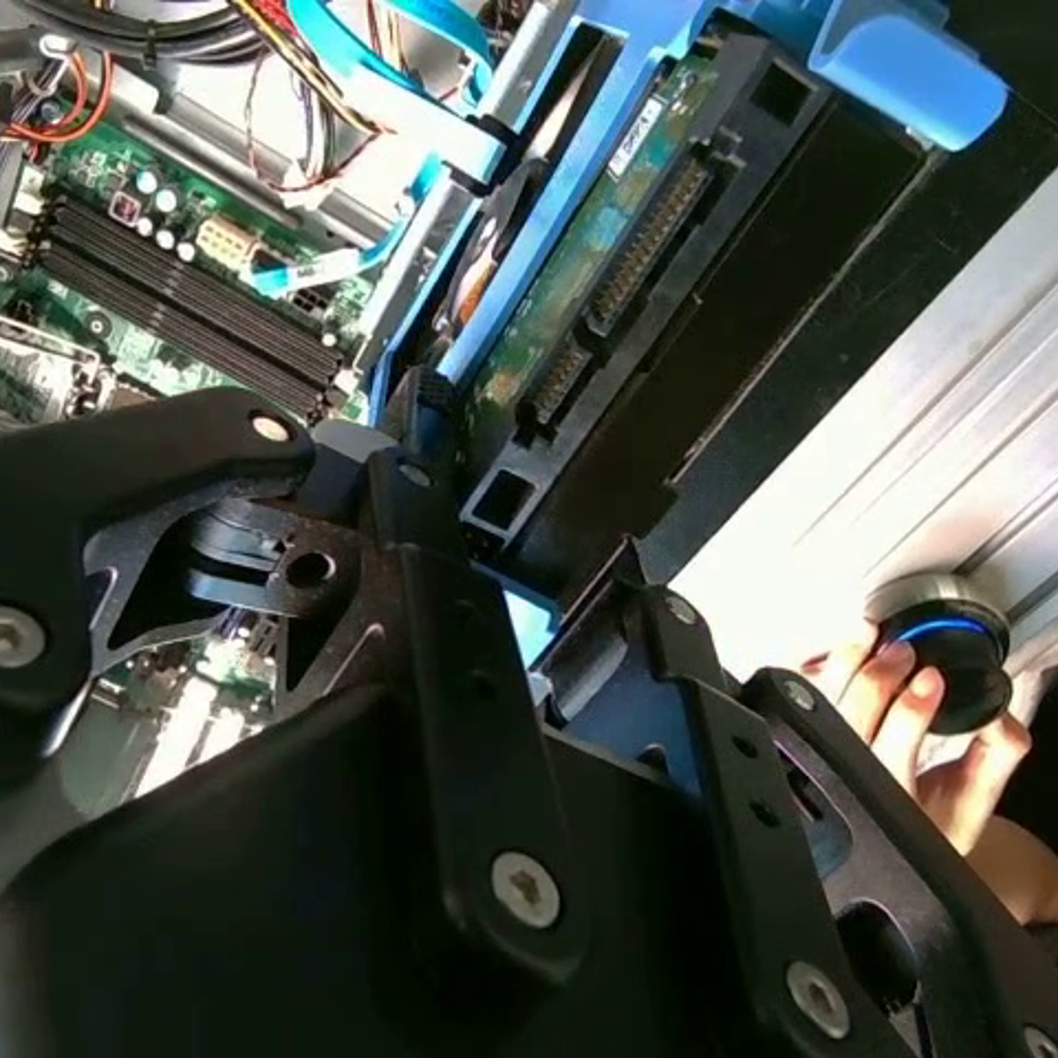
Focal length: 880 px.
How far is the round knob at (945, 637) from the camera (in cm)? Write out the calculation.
True span ≈ 7.5 cm
Endpoints: (908, 574), (994, 718)
Span in the image = √((994 − 908)² + (718 − 574)²) = 168 px
Depth = focal length × true span / span in the image = 880 × 7.5 / 168 = 39.3 cm
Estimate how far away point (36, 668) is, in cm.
6.7
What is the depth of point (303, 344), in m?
0.37
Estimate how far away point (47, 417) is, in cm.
39.7
